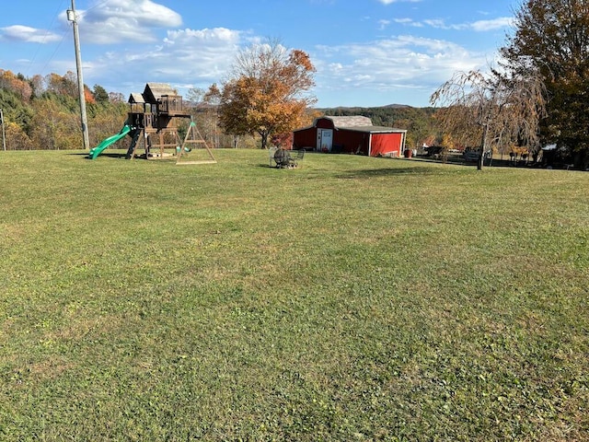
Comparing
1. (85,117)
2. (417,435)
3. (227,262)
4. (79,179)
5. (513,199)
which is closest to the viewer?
(417,435)

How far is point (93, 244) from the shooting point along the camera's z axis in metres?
5.62

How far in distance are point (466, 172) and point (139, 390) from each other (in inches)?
576

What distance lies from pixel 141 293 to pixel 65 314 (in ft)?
2.28

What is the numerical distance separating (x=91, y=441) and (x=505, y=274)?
13.8 ft

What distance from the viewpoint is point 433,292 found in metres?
4.05

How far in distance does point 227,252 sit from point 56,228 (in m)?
3.20

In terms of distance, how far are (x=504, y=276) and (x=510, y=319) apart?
1.04 metres

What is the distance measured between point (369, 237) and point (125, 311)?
3640mm

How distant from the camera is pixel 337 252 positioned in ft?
17.4

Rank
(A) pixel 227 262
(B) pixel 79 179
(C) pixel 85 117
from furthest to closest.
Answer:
(C) pixel 85 117 > (B) pixel 79 179 > (A) pixel 227 262

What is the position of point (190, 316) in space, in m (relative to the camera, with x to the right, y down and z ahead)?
(-0.95, 0.87, 3.60)

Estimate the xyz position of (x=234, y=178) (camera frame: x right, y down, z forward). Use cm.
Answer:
(-199, -141, 1306)

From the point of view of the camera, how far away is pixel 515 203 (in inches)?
335

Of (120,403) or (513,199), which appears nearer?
(120,403)

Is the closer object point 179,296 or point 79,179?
point 179,296

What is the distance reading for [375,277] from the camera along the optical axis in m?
4.44

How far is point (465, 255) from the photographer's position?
5090 mm

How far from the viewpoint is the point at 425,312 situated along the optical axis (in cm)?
363

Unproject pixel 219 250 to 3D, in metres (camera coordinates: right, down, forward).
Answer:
(-1.03, 0.40, 5.46)

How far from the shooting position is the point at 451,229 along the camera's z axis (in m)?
6.36

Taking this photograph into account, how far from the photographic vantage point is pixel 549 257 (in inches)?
194

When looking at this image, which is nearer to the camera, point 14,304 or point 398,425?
point 398,425
